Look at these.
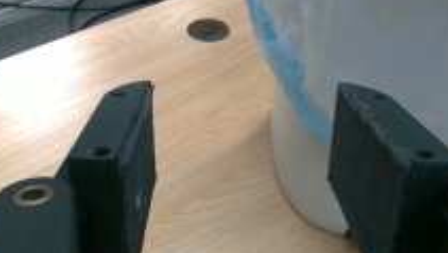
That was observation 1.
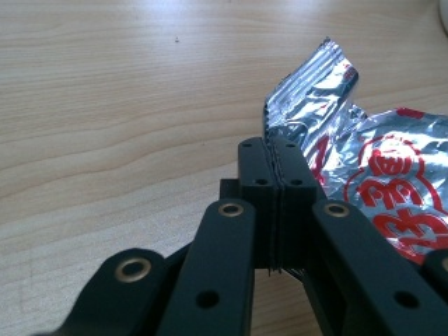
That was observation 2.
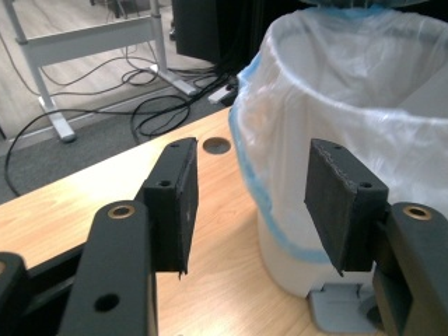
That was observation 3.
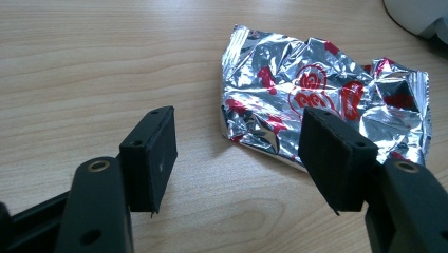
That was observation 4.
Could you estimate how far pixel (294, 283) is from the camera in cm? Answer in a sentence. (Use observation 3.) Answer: The range from the camera to pixel (294, 283) is 31.3 centimeters.
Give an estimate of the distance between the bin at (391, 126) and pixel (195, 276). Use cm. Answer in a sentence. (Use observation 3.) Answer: From the bin at (391, 126) to pixel (195, 276) it is 27.1 centimeters.
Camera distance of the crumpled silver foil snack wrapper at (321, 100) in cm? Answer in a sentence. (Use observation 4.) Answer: The depth of the crumpled silver foil snack wrapper at (321, 100) is 16.4 centimeters.
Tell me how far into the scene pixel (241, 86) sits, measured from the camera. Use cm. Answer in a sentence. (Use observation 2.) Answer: The camera is separated from pixel (241, 86) by 20.3 centimeters.
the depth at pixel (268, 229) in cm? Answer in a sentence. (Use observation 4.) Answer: The image puts pixel (268, 229) at a depth of 12.4 centimeters.
